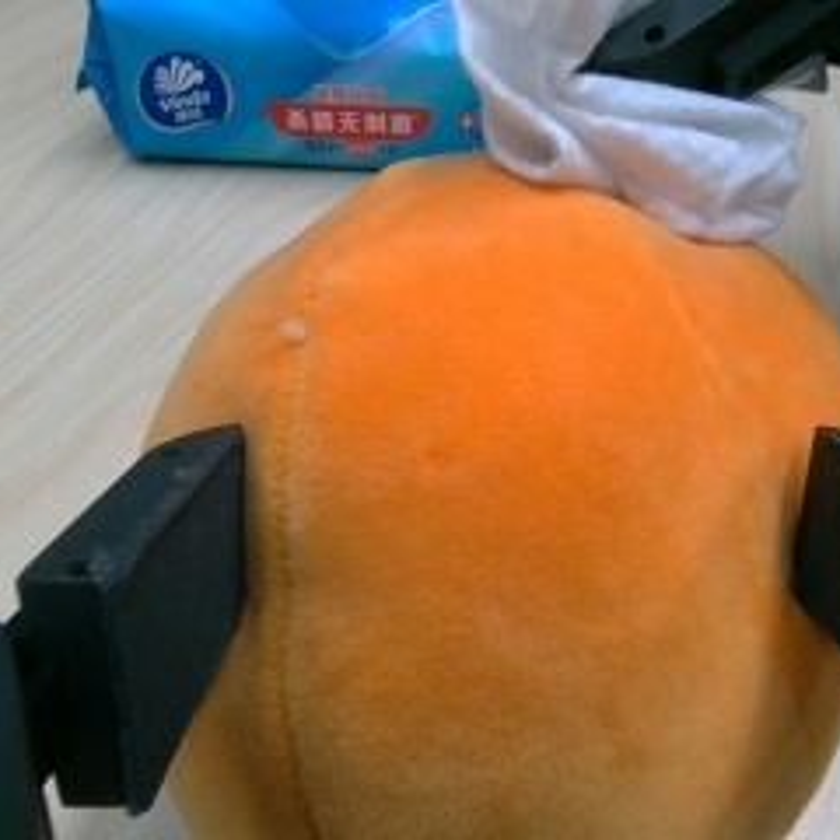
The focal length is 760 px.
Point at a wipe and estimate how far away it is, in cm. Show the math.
Pixel: (677, 148)
Edges: (460, 44), (795, 165)
Apparent size = sqrt((795 - 460)^2 + (165 - 44)^2) = 356 px
Actual size: about 5.4 cm
Distance = focal length * actual size / apparent size = 760 * 5.4 / 356 = 11.5 cm
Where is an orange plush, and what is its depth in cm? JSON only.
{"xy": [526, 383], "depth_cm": 8.2}
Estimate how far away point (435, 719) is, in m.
0.073
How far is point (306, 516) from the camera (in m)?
0.081
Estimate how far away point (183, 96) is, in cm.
28.0
